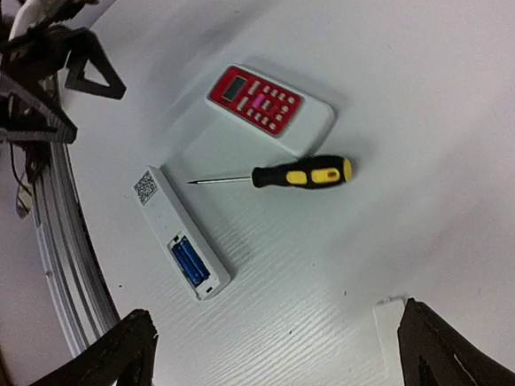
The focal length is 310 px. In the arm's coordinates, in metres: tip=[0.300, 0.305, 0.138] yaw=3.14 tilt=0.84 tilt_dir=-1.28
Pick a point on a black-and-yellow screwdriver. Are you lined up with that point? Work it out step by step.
Black-and-yellow screwdriver: pixel (317, 172)
Going straight down, the gripper lands at: (333, 296)
Error right in the picture ≈ -0.003 m
Error up in the picture ≈ 0.096 m
Picture right, in the arm's axes = (cos(yaw), sin(yaw)) = (cos(3.14), sin(3.14)) = (-1.000, 0.002)
Picture up, in the arm's axes = (-sin(yaw), cos(yaw)) = (-0.002, -1.000)
Move = error right * picture right + error up * picture up = -0.003 * (-1.000, 0.002) + 0.096 * (-0.002, -1.000) = (0.003, -0.096) m
New position = tip + move = (0.300, 0.305) + (0.003, -0.096) = (0.303, 0.209) m
Length of the move = sqrt(0.003^2 + (-0.096)^2) = 0.096 m
Lined up (within 0.02 m)? 0.096 >= 0.02, so no
